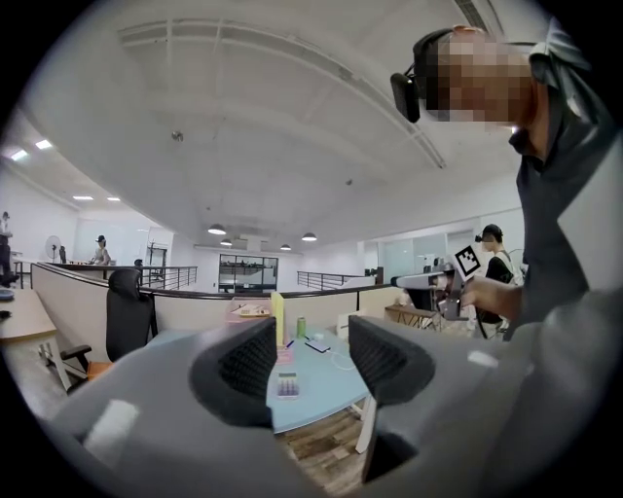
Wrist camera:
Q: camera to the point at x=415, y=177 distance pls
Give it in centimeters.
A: 299.5 centimeters.
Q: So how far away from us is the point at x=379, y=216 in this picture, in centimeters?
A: 395.0 centimeters.
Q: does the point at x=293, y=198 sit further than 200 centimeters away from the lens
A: Yes.
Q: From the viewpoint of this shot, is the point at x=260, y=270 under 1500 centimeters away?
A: Yes.
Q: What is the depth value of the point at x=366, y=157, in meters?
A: 2.809 meters.
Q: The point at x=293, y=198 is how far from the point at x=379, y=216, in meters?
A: 2.761 meters.
